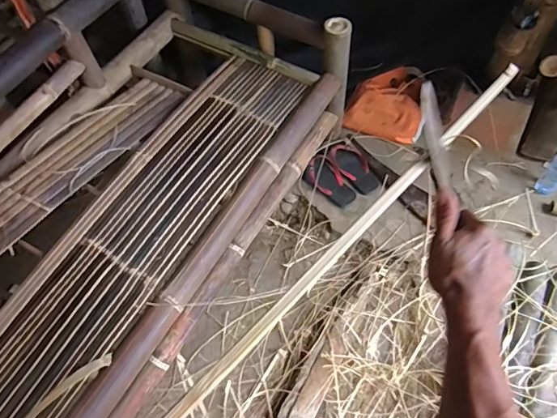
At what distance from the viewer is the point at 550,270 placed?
125.4cm

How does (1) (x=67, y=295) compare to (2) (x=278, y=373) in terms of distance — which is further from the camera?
(2) (x=278, y=373)

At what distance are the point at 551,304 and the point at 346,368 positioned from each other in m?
0.60

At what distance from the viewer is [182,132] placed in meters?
1.33

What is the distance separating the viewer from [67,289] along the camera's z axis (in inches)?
44.10

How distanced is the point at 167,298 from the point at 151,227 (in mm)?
191

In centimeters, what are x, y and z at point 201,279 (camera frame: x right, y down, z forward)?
(-18.4, 17.2, 113.0)

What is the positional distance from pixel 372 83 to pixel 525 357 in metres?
1.00

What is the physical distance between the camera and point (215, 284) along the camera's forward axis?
50.01 inches

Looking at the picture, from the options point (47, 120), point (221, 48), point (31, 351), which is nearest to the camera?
point (31, 351)

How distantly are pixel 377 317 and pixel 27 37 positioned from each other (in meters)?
1.16

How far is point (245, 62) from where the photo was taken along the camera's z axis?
145.0cm

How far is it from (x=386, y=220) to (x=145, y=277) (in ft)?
2.47

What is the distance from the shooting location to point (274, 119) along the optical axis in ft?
4.35

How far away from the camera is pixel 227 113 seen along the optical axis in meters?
1.35

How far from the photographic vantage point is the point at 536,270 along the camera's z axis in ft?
4.16

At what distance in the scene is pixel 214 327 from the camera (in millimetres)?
1360

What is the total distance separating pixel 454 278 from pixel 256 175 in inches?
33.01

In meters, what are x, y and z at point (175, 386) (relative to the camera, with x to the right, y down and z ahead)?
(-0.286, 0.495, 1.285)

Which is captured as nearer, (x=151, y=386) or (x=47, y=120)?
(x=151, y=386)

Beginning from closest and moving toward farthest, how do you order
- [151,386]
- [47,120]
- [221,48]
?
[151,386]
[47,120]
[221,48]

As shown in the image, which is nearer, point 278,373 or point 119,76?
point 278,373

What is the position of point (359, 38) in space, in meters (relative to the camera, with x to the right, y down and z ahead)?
(0.289, -0.597, 1.628)
